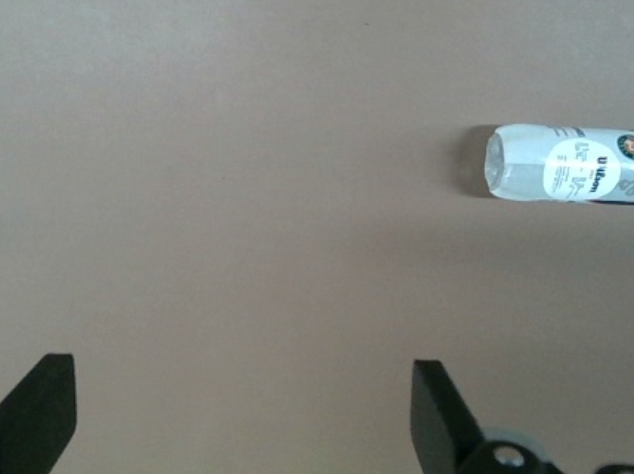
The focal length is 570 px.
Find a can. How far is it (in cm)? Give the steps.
Position in the image: (553, 163)
Endpoints: (611, 202), (614, 130)
Apparent size = √((614 - 611)² + (202 - 130)²) = 72 px
Physical size ≈ 6.8 cm
Distance = focal length × physical size / apparent size = 570 × 6.8 / 72 = 53.8 cm
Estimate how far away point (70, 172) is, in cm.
62.3
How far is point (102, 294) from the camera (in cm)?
64.7
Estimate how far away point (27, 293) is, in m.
0.652
